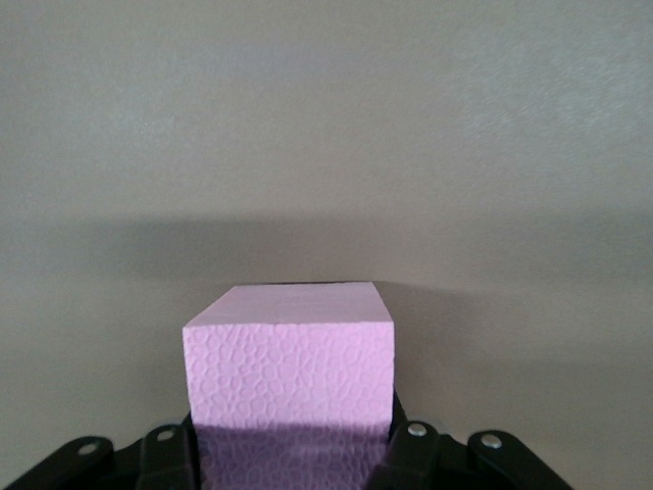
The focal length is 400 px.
### Say how far the spot at pixel 619,157 is from the pink matte cube at 291,368. No need to be exact.
Roughly 15 centimetres.

### Quick check: how far is the spot at pixel 375,212 from the spot at pixel 379,441? No need to be exact.
Roughly 9 centimetres.

### how much further back is the spot at pixel 375,212 compared to the pink matte cube at 291,368
No need to be exact.
Roughly 6 centimetres.

### Next, the distance between the spot at pixel 582,246 and the spot at pixel 93,386. No need to be exact.
Roughly 24 centimetres.

### The spot at pixel 98,426 and the spot at pixel 586,288: distance? No need to be exact.
Roughly 25 centimetres.

### What distance separates the spot at pixel 586,288 from the camera? No need to be exact.
Roughly 17 centimetres.

### How far into the scene is the spot at pixel 582,246, counting from the camera? No need to be exact.
Roughly 16 centimetres.

### Is the spot at pixel 98,426 more distant from the camera than 37 centimetres? (yes/no)
No.

